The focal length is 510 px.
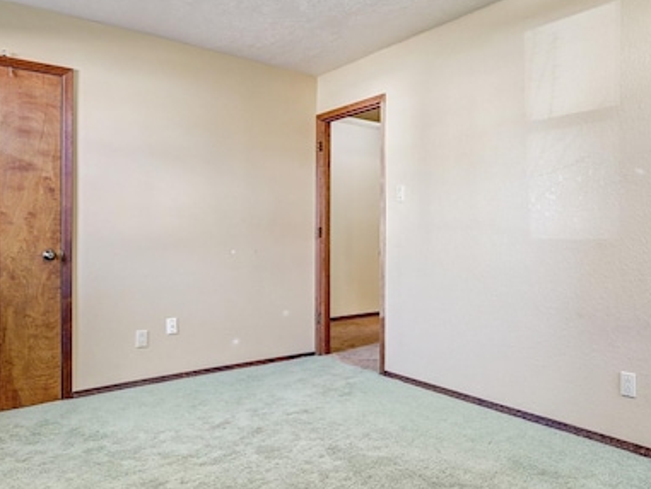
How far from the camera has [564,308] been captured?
2665 mm

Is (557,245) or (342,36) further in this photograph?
(342,36)

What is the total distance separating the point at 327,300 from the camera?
186 inches

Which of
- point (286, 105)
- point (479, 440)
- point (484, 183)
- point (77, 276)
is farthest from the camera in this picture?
point (286, 105)

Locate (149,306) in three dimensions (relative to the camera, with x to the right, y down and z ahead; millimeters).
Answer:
(-1261, 460, 3993)

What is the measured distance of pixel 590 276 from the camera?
8.35ft

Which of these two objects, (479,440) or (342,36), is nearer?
(479,440)

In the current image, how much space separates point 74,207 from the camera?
3709mm

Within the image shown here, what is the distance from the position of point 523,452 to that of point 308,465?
1.05m

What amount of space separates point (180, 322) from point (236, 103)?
1.82 m

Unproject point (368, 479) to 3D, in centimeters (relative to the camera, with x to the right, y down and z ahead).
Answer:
(20, 102, 221)

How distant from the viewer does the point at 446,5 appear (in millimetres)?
3138

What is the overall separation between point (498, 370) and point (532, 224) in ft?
3.08

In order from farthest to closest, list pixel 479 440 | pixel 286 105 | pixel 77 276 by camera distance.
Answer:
pixel 286 105, pixel 77 276, pixel 479 440

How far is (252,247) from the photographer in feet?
14.6

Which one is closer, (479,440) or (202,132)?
(479,440)

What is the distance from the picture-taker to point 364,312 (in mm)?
6928

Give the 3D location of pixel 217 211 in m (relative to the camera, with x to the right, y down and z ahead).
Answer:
(-0.84, -0.27, 4.30)

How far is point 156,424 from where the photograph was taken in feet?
10.1

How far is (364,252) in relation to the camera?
22.6ft

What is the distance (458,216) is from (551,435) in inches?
58.0

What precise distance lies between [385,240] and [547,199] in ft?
4.96

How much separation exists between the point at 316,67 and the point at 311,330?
92.5 inches
